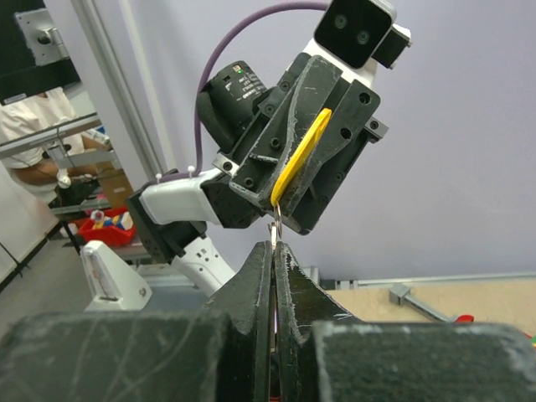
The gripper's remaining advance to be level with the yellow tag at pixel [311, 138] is 5.2 centimetres.
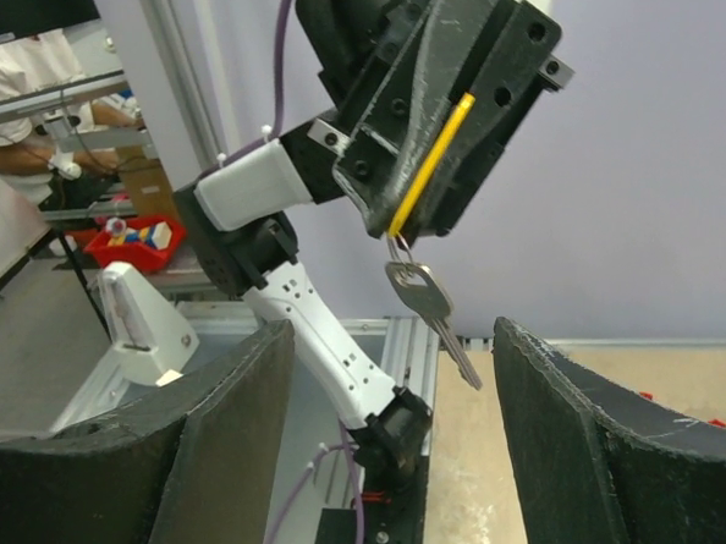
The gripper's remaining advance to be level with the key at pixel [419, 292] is 2.6 centimetres.
